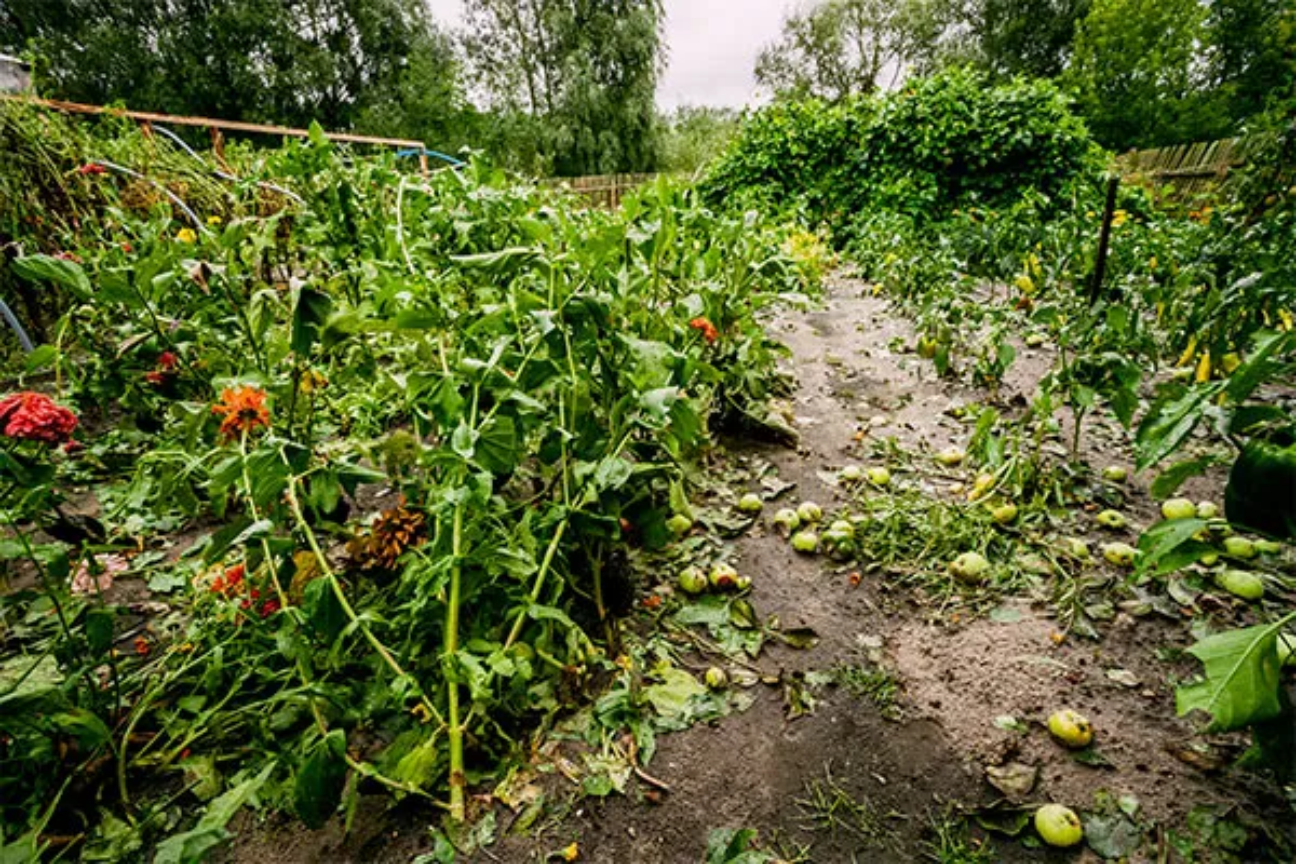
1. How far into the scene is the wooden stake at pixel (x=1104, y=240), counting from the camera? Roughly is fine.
3.3 m
